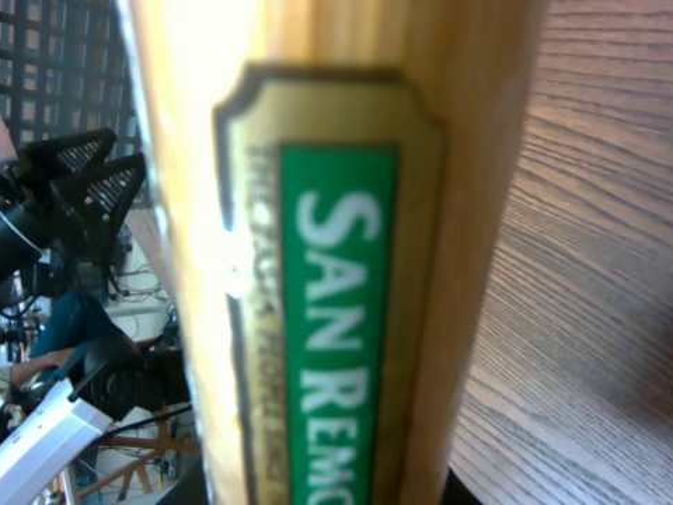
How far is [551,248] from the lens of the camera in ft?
0.867

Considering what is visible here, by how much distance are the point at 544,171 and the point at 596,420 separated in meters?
0.140

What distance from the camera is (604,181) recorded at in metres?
0.243

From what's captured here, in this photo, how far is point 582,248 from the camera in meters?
0.251

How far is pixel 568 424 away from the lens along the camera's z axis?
0.256 meters

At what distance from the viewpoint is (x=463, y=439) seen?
30.9cm

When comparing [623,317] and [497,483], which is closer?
[623,317]

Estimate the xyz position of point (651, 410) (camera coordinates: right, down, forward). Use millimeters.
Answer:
(155, 78, 225)

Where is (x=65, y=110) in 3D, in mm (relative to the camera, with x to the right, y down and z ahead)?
(-324, -170, 533)

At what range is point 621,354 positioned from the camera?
0.235m

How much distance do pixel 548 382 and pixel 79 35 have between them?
0.587 meters

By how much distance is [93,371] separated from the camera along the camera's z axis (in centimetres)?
47.0

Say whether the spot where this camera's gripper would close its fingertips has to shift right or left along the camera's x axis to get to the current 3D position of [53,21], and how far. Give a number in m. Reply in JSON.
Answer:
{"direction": "left", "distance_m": 0.313}

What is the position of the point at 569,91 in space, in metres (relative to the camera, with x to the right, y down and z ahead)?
(0.132, -0.091, 0.258)

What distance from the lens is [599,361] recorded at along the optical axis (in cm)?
24.4

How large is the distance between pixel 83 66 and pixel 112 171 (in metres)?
0.226

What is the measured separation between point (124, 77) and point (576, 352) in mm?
568

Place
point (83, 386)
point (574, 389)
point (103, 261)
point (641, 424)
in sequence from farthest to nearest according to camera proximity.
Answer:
point (83, 386) > point (103, 261) > point (574, 389) > point (641, 424)

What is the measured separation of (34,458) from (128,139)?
0.368 m

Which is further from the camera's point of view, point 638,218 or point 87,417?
point 87,417

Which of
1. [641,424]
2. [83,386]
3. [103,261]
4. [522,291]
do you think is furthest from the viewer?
[83,386]

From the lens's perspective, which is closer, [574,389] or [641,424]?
[641,424]

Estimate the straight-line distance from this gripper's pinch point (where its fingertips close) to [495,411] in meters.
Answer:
0.231

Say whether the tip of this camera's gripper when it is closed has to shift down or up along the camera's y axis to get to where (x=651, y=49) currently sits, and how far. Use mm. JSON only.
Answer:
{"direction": "up", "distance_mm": 136}

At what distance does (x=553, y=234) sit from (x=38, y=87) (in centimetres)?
55.4

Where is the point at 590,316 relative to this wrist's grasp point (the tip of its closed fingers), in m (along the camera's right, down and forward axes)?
(0.140, 0.000, 0.153)

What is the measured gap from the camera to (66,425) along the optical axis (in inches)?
18.12
